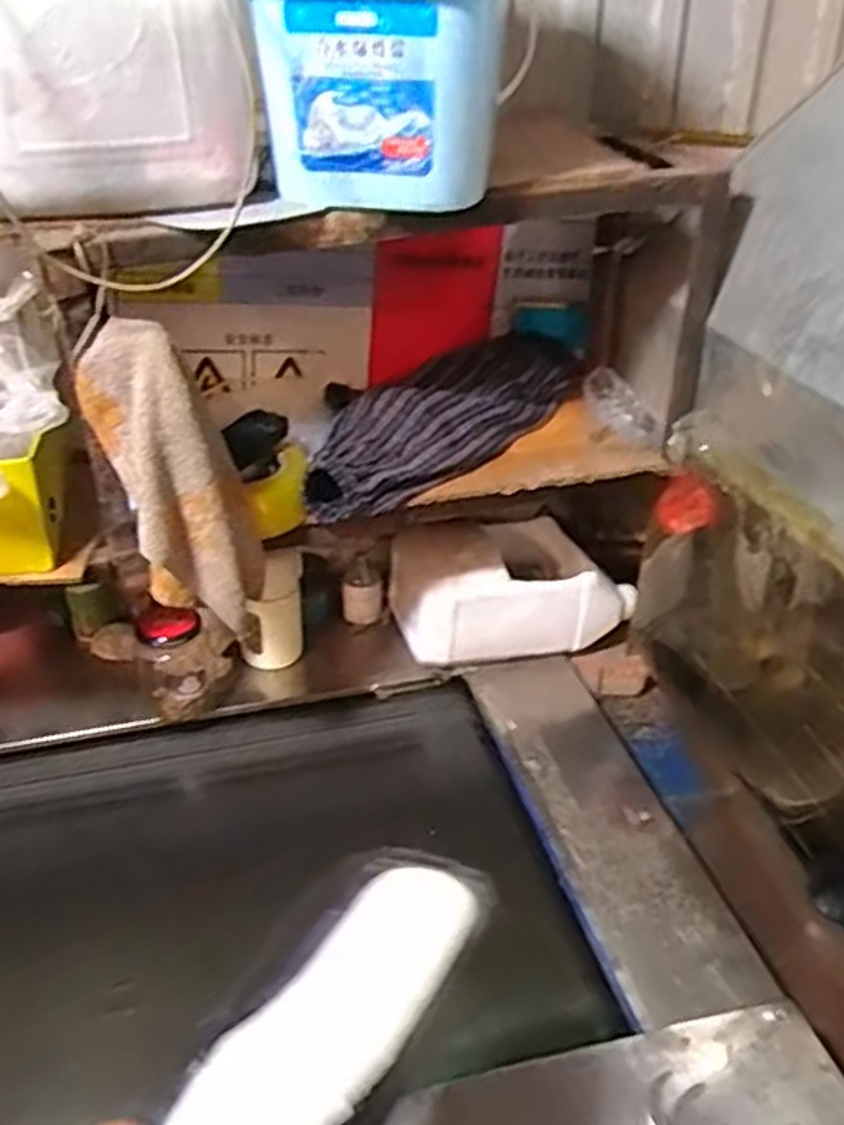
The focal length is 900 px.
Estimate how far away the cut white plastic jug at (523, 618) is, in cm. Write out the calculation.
Opposite edges: (389, 609), (634, 587)
Real size ≈ 31.8 cm
Size in pixels = √((634 - 389)² + (609 - 587)²) = 246 px
Depth = focal length · real size / size in pixels = 900 · 31.8 / 246 = 116.3 cm
